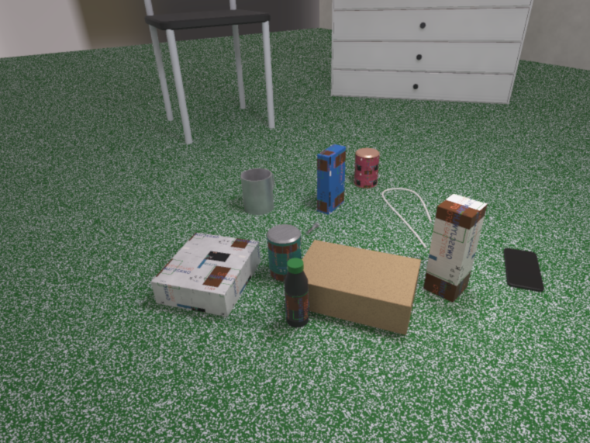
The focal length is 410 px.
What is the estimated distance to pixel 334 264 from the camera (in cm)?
84.0

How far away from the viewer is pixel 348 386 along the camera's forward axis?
0.670 meters

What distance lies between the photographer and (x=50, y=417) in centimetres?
63.8

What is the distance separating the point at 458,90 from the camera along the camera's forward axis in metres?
2.075

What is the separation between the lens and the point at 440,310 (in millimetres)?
815

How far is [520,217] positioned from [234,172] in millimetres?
900

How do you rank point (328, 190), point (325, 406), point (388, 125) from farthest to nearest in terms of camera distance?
point (388, 125)
point (328, 190)
point (325, 406)

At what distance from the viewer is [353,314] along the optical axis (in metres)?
0.785

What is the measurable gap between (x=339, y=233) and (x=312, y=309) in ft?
0.986

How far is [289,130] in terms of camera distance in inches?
71.17

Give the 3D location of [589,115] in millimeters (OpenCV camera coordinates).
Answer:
(1325, -478, 1851)

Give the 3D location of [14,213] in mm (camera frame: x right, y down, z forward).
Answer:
(-848, -23, 1225)

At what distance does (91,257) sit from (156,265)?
18.2 cm

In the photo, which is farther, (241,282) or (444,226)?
(241,282)

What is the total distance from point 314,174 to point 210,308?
70.7cm

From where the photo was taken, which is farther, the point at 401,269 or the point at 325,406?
the point at 401,269

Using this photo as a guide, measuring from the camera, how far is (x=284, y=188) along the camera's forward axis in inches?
51.76
